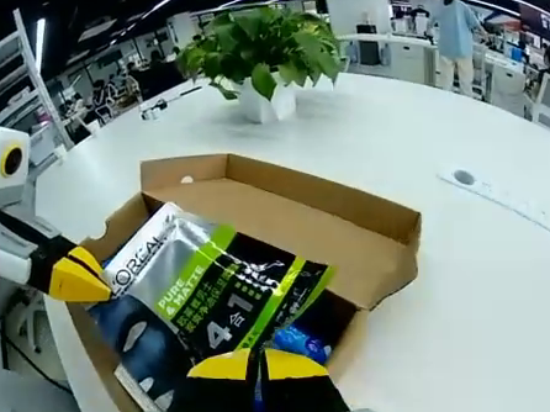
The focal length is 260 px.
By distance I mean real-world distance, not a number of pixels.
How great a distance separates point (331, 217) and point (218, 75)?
416mm

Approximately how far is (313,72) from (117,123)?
1097 millimetres

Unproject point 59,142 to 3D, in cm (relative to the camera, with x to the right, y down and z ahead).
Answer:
(-164.8, -56.3, 147.4)

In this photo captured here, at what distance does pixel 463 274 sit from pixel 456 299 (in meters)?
0.035

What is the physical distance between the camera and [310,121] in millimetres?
586

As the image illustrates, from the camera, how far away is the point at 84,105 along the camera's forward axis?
4078mm

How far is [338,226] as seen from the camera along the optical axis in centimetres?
28.4

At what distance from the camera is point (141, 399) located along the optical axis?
0.130 meters

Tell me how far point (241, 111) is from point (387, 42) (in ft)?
8.693

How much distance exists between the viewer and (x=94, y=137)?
3.645ft

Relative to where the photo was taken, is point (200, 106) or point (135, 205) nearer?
point (135, 205)

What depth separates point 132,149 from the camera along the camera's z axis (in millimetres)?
724

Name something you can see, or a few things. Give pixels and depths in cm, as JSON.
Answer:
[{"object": "potted plant", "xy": [263, 54], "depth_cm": 47.5}]

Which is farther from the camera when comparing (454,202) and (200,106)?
(200,106)

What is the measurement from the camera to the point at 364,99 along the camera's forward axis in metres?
0.668

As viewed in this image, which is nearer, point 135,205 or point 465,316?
point 465,316

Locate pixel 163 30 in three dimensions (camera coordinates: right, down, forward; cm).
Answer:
(-262.9, -451.8, 498.4)

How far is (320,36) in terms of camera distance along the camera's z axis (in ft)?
1.591
